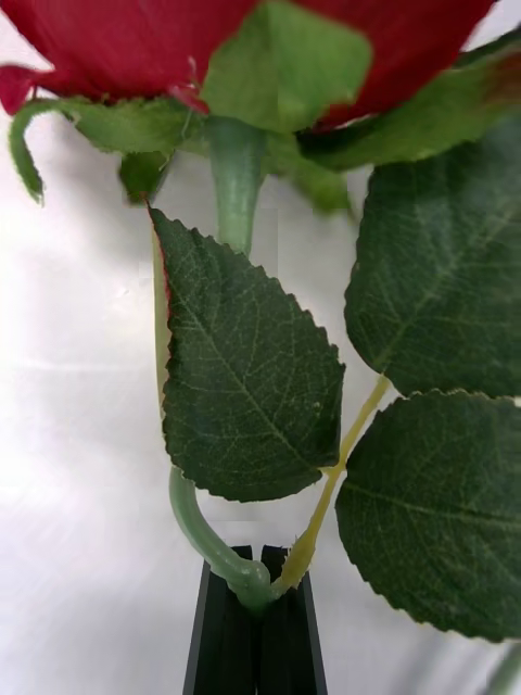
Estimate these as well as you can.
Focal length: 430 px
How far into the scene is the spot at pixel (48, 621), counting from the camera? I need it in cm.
12.2 cm from the camera.
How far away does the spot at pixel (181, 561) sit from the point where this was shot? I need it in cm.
12.2 cm from the camera.
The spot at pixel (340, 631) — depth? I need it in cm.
The spot at pixel (340, 631) sits about 13.1 cm away.
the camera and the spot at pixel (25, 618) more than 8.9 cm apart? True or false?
True
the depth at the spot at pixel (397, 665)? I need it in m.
0.135 m.
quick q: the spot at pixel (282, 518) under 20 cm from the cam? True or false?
True
